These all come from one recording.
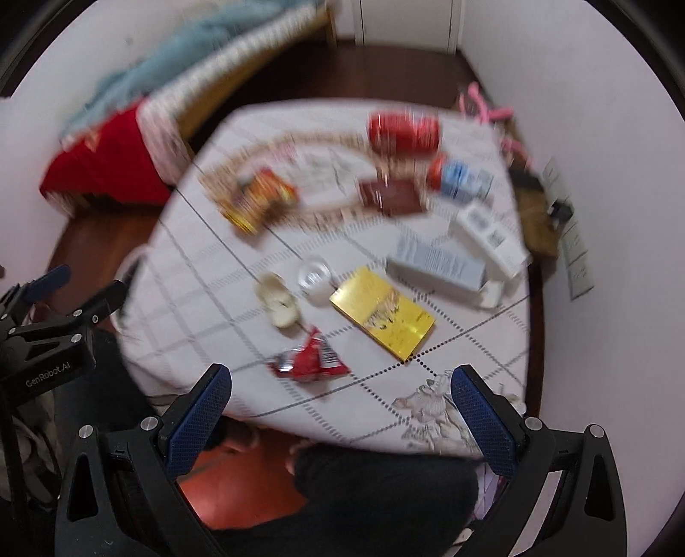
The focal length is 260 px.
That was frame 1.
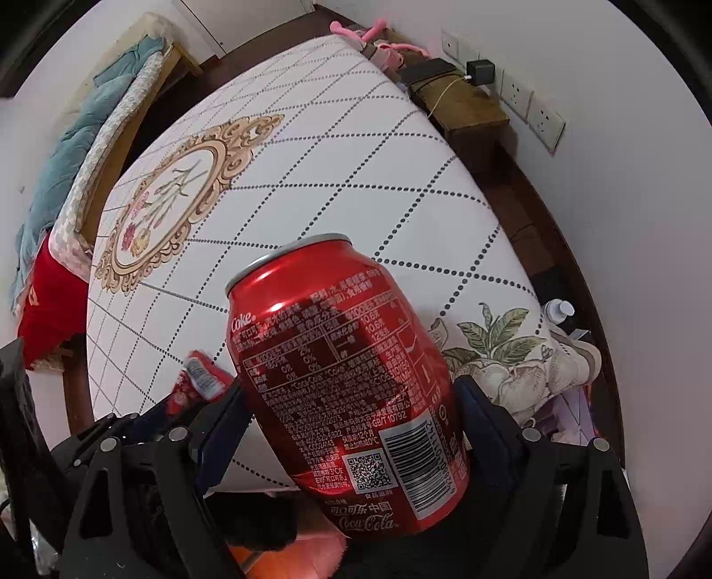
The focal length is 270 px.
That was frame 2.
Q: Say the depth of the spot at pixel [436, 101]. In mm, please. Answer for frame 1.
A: 1105
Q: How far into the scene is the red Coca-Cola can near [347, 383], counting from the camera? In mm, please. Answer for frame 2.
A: 80
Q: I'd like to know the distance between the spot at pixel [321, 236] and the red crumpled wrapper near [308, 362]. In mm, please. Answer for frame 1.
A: 157
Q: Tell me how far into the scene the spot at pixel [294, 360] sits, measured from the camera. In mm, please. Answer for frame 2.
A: 81
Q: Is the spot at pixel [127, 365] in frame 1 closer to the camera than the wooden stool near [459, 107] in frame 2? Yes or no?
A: Yes
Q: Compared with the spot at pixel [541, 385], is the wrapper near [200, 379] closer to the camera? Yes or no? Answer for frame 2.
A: No
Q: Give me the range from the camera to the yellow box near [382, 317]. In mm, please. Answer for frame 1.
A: 266
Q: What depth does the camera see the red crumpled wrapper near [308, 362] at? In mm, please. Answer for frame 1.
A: 241
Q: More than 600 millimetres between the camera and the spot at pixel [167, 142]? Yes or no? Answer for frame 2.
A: No
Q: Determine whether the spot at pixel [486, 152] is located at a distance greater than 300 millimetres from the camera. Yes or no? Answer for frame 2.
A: Yes
